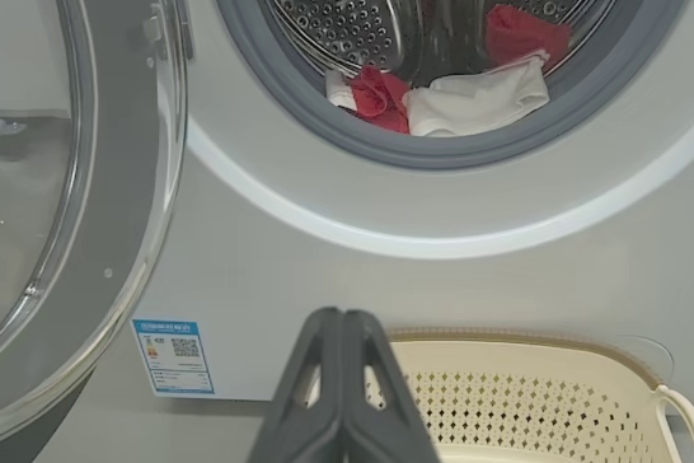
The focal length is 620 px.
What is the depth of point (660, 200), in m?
0.505
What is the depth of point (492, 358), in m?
0.589
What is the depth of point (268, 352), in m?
0.613
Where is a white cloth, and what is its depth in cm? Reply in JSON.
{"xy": [464, 104], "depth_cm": 49.8}
